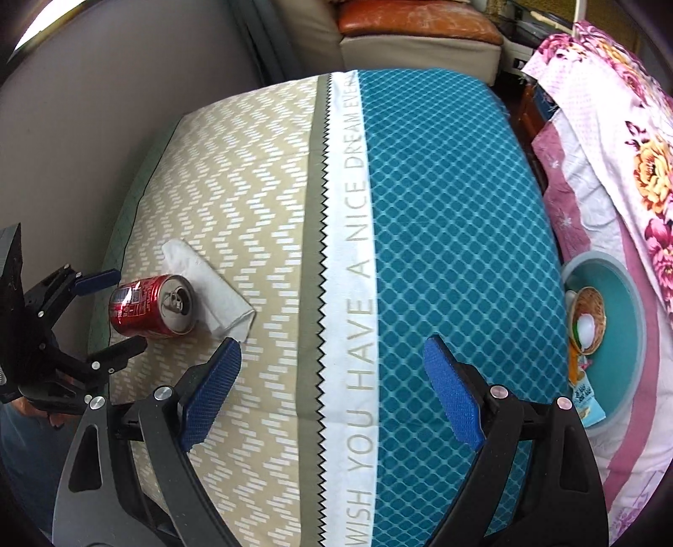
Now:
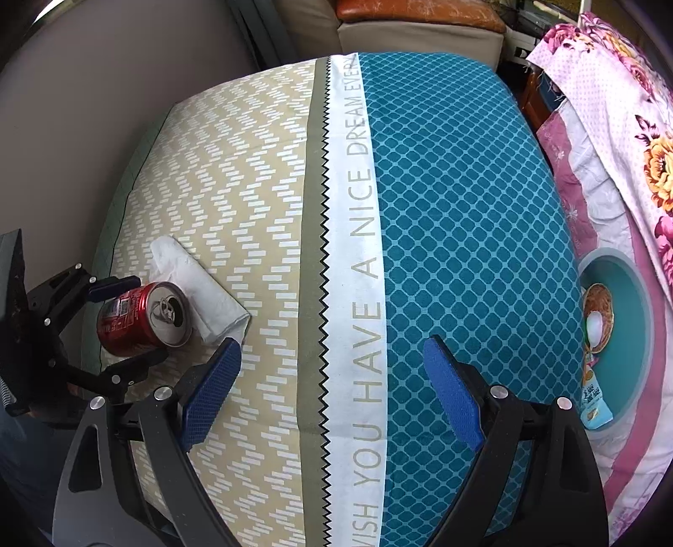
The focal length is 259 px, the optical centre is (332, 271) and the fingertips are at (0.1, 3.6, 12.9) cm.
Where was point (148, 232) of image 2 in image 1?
[159, 235]
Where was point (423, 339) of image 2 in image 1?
[412, 333]
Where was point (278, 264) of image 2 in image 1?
[281, 266]
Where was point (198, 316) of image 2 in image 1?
[208, 310]
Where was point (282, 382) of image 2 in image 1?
[283, 371]
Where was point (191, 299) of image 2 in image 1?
[200, 295]
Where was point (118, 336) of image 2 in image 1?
[130, 322]
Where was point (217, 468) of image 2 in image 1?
[218, 456]
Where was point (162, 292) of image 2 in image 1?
[172, 284]
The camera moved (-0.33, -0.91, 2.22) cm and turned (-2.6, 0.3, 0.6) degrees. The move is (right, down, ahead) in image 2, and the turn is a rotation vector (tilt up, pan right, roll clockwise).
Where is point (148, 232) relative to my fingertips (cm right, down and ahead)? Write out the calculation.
Match in image 1: (159, 235)
Lens distortion: too large to triangulate
Depth ≈ 24.9 cm
Right of the camera ≈ -21.8 cm
Down from the camera ≈ -4.6 cm
Offset = (right, down, depth) - fingertips = (-21.8, -4.6, 24.9) - (0.1, 3.6, 12.9) = (-21.9, -8.2, 12.0) cm
If I closed now, would that point be between the fingertips? no
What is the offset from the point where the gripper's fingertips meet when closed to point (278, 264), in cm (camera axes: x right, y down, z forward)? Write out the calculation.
Match in image 1: (281, 266)
Lens distortion: small
Corrected for the turn = (281, 266) rotated by (2.6, -0.3, -0.6) degrees = (279, 255)
Parallax in y = 255 - 264 = -9 px, too small to triangulate
Depth ≈ 20.0 cm
Right of the camera = (x - centre x) * depth / focal length = (278 - 332) * 20.0 / 259 = -4.2 cm
Down from the camera = (y - centre y) * depth / focal length = (264 - 271) * 20.0 / 259 = -0.5 cm
Offset = (right, down, depth) - fingertips = (-4.2, -0.5, 20.0) - (0.1, 3.6, 12.9) = (-4.3, -4.1, 7.1) cm
If I closed now, would that point be between the fingertips? no
